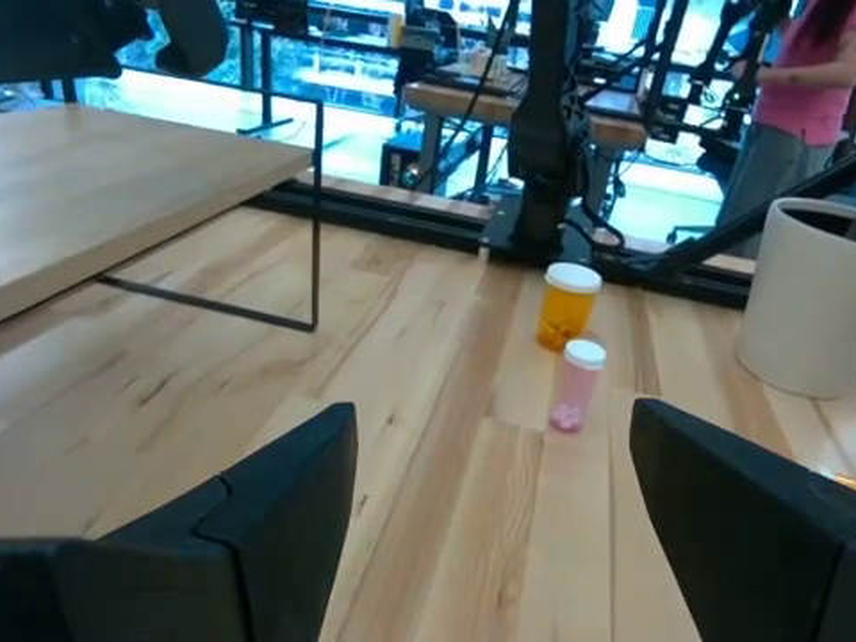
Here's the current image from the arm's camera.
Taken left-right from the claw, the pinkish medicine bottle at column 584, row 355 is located 8.2 centimeters to the right.
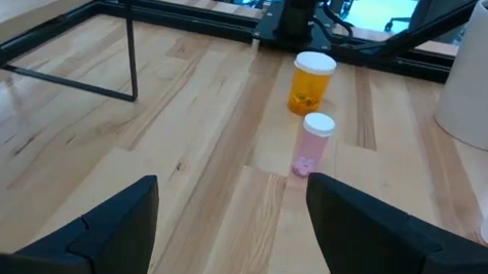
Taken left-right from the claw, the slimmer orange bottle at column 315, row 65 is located 11.8 centimeters to the right.
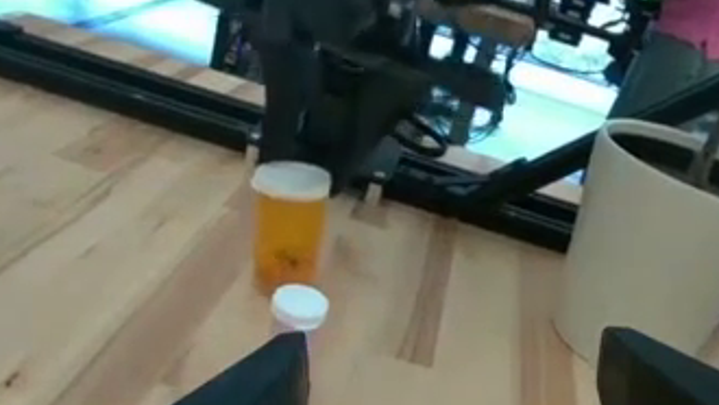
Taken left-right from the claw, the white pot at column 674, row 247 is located 15.4 centimeters to the right.
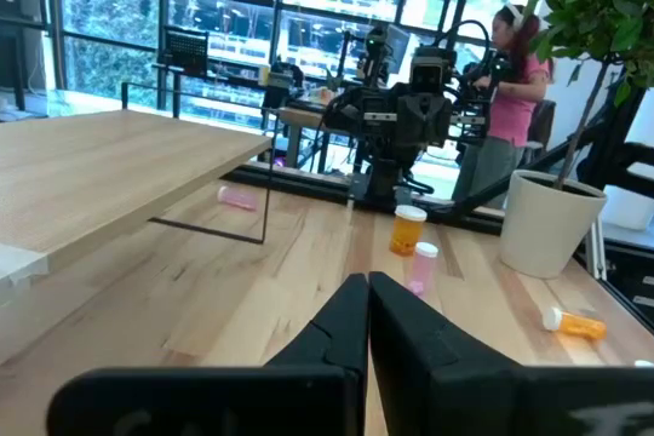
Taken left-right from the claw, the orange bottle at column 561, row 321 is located 25.9 centimeters to the right.
